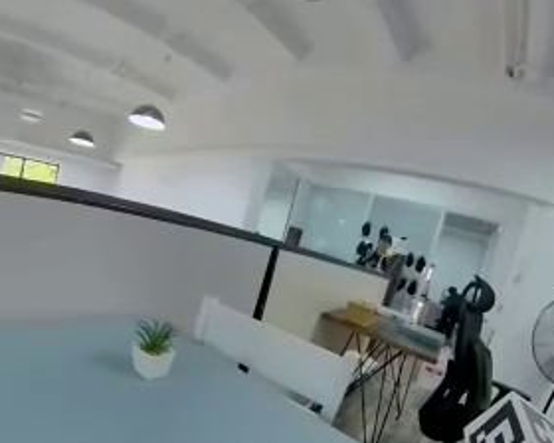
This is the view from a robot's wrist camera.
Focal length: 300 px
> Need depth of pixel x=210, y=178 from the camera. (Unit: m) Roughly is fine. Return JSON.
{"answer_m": 5.2}
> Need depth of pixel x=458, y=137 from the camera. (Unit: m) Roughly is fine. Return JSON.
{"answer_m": 3.1}
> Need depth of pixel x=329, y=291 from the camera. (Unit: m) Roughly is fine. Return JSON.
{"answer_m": 1.5}
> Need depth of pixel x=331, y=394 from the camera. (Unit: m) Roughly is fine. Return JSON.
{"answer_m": 0.5}
